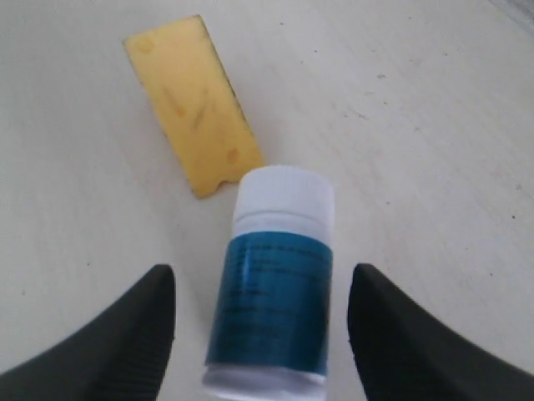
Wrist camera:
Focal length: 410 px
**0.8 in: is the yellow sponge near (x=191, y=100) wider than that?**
Yes.

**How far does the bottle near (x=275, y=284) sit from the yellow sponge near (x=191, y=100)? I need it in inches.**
~3.6 in.

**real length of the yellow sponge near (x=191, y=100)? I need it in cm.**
~7.0 cm.

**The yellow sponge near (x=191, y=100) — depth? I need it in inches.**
~6.7 in.

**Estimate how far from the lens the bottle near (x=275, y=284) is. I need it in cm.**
~10.9 cm.

